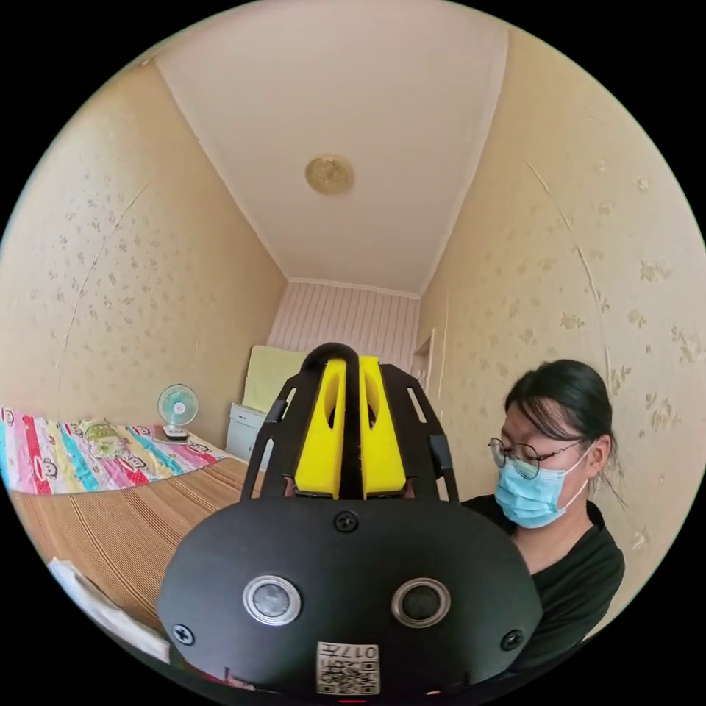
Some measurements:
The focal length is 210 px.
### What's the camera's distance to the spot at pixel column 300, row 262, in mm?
Approximately 3793 millimeters.

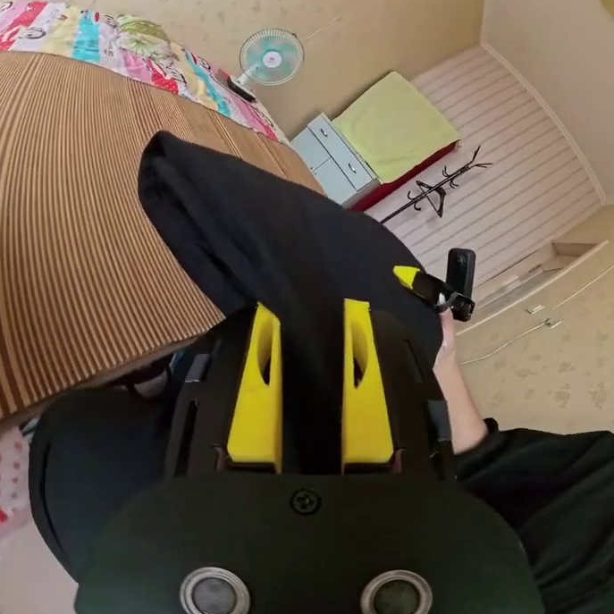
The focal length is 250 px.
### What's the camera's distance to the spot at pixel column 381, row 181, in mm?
Approximately 2815 millimeters.

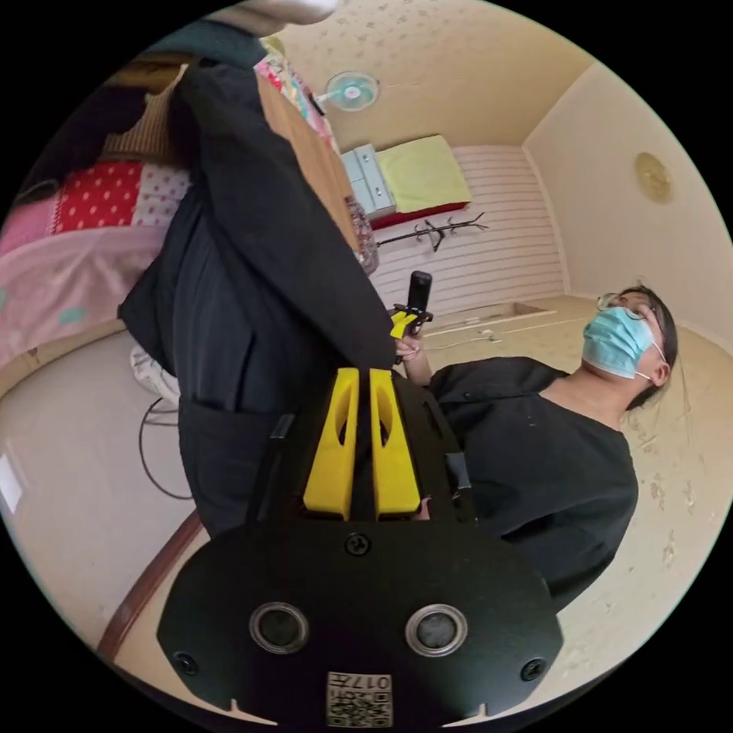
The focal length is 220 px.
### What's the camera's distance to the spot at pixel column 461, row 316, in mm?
Approximately 3631 millimeters.

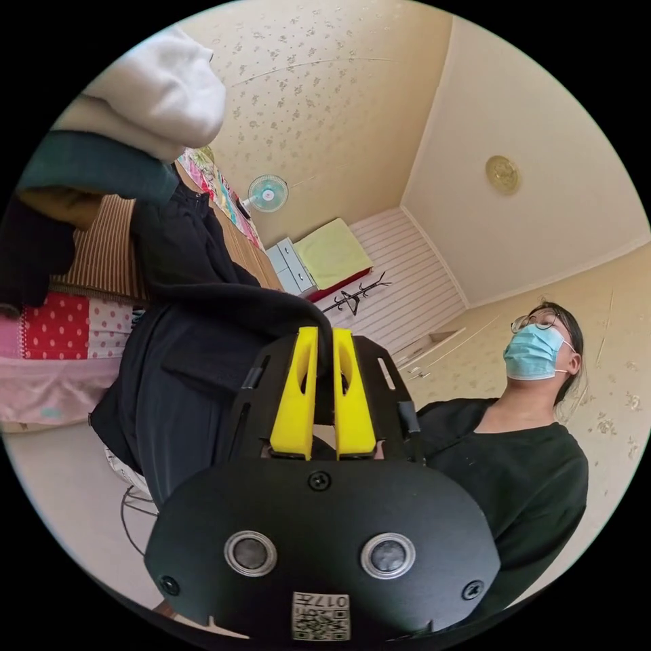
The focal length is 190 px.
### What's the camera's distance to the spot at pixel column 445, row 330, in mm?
Approximately 3296 millimeters.

